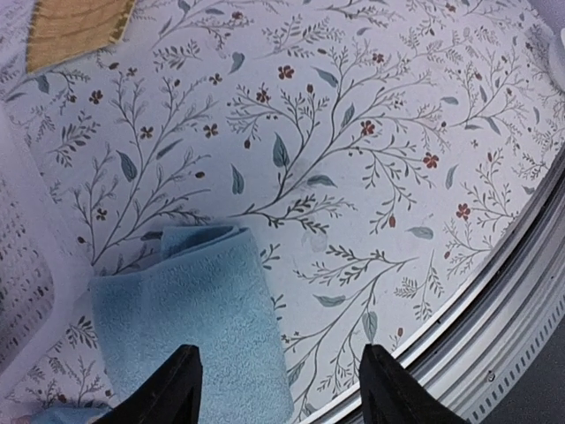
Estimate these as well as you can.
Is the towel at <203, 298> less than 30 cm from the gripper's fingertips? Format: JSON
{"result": true}
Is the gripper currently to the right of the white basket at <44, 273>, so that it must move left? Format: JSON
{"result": true}
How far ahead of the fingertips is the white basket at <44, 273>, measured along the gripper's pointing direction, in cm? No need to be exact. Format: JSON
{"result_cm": 12}
